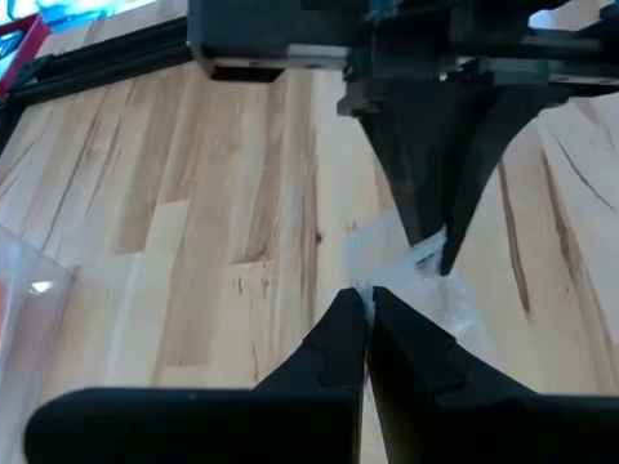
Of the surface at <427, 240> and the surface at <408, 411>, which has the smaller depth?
The surface at <408, 411>.

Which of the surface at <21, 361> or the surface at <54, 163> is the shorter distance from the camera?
The surface at <21, 361>, it seems.

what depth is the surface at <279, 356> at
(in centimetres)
That's 29.9 cm.

